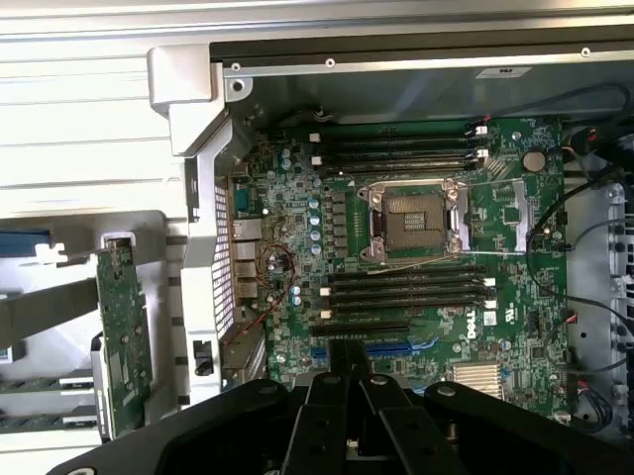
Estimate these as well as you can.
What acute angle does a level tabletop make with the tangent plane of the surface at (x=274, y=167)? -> Roughly 2 degrees
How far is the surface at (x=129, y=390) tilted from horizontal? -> Roughly 85 degrees
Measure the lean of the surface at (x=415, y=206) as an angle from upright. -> Roughly 87 degrees
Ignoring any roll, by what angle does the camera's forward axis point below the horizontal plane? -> Roughly 89 degrees
